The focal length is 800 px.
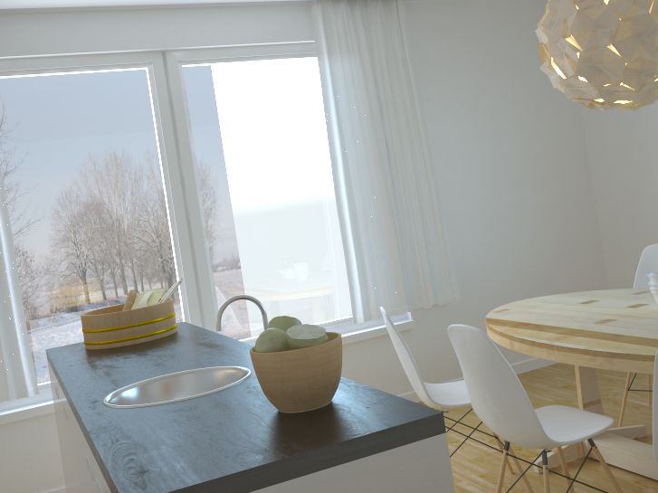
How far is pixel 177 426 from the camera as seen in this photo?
182 centimetres

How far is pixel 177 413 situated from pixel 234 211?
10.4ft

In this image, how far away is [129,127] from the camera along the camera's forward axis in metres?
4.81

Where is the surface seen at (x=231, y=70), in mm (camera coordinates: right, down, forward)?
(-618, -1116, 5044)

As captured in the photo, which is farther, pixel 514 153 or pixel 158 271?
pixel 514 153

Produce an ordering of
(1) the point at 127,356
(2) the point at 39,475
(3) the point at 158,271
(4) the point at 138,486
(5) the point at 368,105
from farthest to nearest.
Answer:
(5) the point at 368,105
(3) the point at 158,271
(2) the point at 39,475
(1) the point at 127,356
(4) the point at 138,486

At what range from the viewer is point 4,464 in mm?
4477

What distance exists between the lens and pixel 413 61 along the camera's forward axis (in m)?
5.35

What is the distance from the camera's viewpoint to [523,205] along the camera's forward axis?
18.9ft

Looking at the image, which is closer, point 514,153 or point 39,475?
point 39,475

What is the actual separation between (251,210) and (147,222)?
2.09 ft

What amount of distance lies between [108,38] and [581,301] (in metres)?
3.03

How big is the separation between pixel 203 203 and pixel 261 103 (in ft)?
2.44

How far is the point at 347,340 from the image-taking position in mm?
5167

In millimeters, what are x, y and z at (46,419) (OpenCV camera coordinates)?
(-1536, 937, 4556)

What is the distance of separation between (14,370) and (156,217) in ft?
3.73

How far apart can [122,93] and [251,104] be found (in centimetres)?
79

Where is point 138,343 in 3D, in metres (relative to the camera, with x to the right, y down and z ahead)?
(-0.76, 0.38, 3.30)

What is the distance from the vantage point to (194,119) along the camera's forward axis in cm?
496

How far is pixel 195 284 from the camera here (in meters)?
4.98

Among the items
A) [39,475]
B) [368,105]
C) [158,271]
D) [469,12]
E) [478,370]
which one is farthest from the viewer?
[469,12]

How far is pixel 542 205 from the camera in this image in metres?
5.81

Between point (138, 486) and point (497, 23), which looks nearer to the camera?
point (138, 486)
